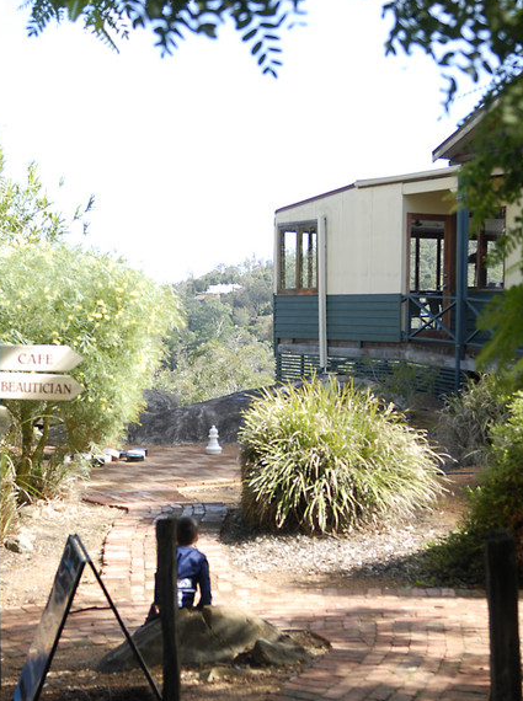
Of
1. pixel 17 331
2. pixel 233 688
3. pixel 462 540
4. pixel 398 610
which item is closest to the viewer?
pixel 233 688

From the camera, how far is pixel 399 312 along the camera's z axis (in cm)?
1726

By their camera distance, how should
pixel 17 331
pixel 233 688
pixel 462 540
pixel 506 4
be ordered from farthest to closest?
pixel 17 331, pixel 462 540, pixel 233 688, pixel 506 4

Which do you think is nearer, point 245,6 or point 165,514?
point 245,6

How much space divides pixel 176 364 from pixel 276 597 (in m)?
47.7

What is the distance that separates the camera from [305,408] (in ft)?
28.6

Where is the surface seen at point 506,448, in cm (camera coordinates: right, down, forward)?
(192, 77, 659)

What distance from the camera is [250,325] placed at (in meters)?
67.4

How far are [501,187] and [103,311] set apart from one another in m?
6.58

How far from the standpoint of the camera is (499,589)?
279cm

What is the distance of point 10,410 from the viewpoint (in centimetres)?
883

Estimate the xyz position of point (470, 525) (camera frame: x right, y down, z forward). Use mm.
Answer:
(1666, 1397, 6673)

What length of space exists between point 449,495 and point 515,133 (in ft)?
25.7

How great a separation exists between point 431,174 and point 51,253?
874 cm

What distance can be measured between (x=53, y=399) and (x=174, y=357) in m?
51.1

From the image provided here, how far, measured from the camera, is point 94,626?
5.47m

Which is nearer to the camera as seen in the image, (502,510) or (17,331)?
(502,510)

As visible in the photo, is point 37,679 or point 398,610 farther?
point 398,610

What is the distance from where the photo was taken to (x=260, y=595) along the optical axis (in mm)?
6305

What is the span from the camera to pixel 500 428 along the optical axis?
255 inches

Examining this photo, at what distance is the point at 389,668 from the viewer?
4.34 metres

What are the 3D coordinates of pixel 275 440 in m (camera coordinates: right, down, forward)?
(0.14, 0.92, 8.52)

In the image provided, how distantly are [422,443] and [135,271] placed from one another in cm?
540
